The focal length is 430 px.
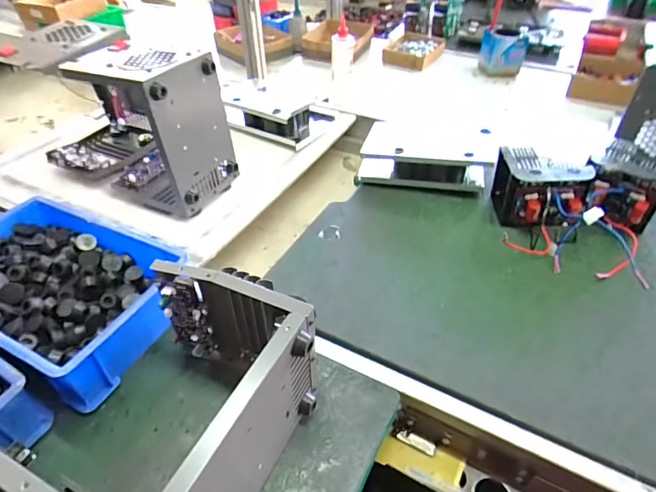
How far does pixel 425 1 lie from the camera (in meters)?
1.378

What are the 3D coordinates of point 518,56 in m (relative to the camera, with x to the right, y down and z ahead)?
(0.500, -0.498, 1.131)

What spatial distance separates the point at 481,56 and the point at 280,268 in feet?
3.069

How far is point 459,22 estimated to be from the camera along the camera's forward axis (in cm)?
140.2

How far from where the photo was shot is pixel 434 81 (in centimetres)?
119.9

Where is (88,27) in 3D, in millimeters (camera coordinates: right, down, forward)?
(-427, -390, 768)

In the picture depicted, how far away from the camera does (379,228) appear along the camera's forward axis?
2.274 ft

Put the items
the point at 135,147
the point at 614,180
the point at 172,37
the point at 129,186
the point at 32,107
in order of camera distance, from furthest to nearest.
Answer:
the point at 172,37 > the point at 32,107 > the point at 135,147 > the point at 129,186 > the point at 614,180

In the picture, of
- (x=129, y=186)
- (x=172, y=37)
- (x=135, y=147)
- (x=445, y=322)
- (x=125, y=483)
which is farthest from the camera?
(x=172, y=37)

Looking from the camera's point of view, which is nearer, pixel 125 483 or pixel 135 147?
pixel 125 483

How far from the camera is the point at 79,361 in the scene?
0.436m

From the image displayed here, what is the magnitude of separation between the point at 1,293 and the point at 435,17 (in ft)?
4.635

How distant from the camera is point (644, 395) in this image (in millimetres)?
482

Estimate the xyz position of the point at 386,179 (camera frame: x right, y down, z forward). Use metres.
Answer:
(0.108, -0.122, 0.791)

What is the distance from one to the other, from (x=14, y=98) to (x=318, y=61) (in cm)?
93.3

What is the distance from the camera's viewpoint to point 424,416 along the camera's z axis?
0.516 meters

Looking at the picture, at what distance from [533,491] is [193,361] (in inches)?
16.61

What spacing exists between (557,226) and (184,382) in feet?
1.828

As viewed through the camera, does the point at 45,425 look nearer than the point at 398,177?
Yes

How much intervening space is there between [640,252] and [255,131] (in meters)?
0.740

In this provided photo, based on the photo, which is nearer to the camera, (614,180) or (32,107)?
(614,180)

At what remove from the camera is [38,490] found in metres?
0.286

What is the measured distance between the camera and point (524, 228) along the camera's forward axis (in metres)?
0.670
